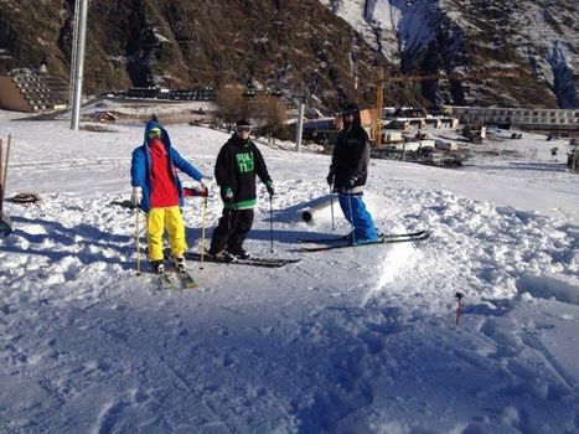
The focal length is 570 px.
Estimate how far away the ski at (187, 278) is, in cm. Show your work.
Opposite edges: (176, 270), (197, 286)
Actual size ≈ 24.4 cm
Apparent size = √((197 − 176)² + (286 − 270)²) = 26 px
Distance = focal length × actual size / apparent size = 570 × 24.4 / 26 = 534.9 cm
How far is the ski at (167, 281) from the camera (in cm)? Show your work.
Opposite edges: (164, 271), (169, 289)
Actual size ≈ 17.1 cm
Apparent size = √((169 − 164)² + (289 − 271)²) = 19 px
Distance = focal length × actual size / apparent size = 570 × 17.1 / 19 = 513.0 cm
